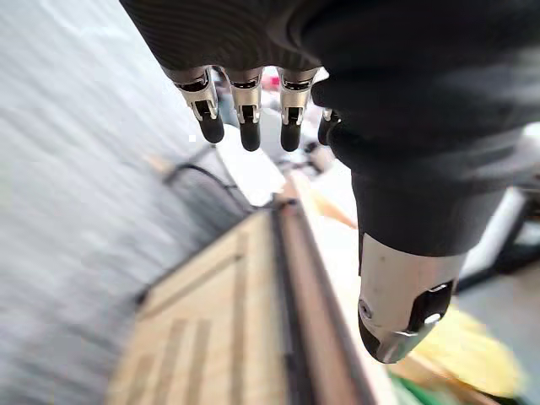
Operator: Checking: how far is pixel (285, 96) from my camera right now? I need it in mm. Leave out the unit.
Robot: 151
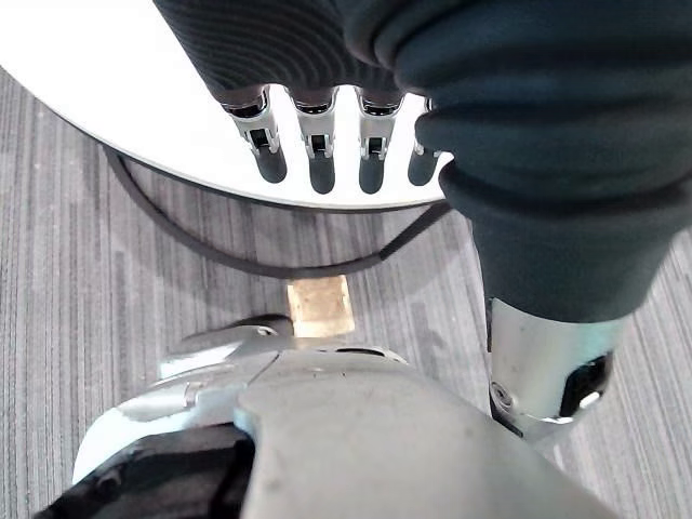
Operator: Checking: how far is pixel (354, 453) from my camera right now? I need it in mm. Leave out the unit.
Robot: 89
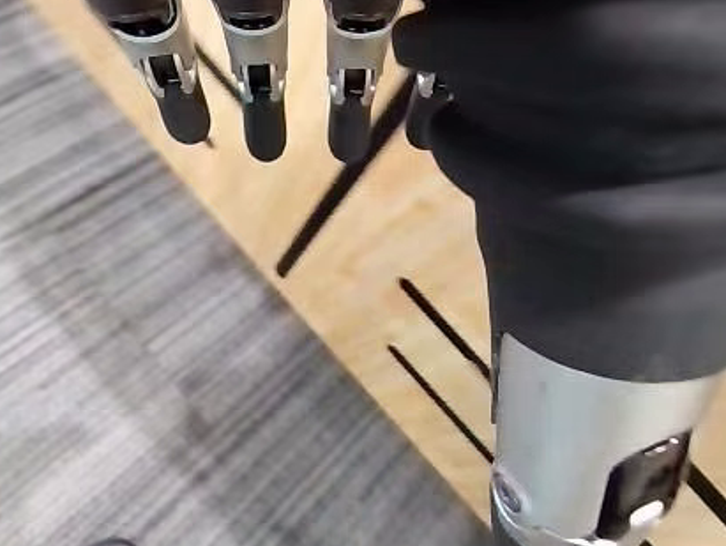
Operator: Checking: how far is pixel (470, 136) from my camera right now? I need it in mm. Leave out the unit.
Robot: 70
